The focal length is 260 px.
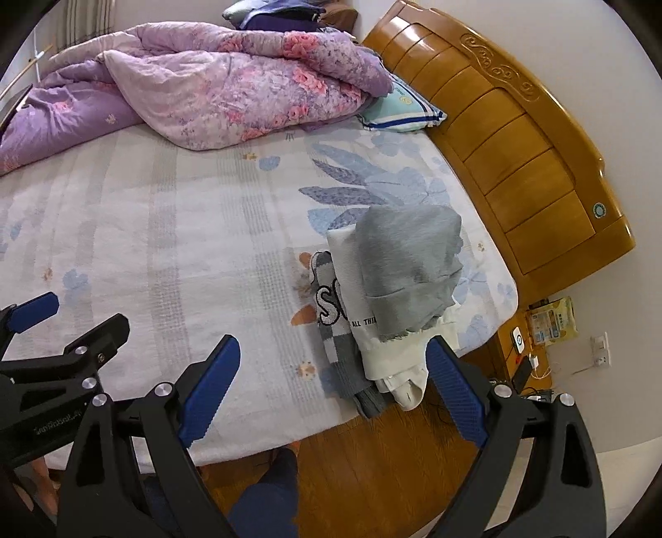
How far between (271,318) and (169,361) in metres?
0.229

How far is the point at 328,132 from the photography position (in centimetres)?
80.7

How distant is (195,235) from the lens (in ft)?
1.664

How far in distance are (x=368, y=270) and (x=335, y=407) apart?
296 mm

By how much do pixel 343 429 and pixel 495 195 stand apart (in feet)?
3.771

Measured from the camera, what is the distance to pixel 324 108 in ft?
2.287

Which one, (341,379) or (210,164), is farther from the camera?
(210,164)

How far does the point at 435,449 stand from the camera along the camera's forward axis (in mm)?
1010

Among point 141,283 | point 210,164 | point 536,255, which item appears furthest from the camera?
point 536,255

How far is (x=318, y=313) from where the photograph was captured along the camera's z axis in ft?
1.641

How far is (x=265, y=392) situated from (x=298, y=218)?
0.406 meters

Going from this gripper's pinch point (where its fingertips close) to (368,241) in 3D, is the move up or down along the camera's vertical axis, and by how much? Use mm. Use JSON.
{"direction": "up", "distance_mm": 81}

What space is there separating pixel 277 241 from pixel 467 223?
70.9cm

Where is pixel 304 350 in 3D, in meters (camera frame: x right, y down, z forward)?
(-0.053, 0.165, 0.499)

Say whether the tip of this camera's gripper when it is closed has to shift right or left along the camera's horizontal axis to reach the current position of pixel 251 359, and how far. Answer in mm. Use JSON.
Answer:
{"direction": "left", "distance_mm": 153}

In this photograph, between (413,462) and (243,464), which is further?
(413,462)

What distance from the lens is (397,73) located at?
1077mm

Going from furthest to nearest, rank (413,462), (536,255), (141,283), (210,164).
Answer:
(413,462), (536,255), (210,164), (141,283)

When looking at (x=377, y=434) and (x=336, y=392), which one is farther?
(x=377, y=434)

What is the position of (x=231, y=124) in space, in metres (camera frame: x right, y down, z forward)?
(-0.275, -0.401, 0.586)

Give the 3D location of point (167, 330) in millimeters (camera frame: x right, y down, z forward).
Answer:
(-314, 117, 410)

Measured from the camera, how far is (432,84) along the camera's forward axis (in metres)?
0.932

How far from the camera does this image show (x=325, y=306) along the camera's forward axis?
49.2cm

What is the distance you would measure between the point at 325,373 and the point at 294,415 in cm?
11.1

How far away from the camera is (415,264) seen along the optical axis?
398 mm

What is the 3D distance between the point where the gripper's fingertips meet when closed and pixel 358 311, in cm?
32.7

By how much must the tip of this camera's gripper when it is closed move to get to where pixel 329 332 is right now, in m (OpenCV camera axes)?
(-0.002, 0.085, 0.350)
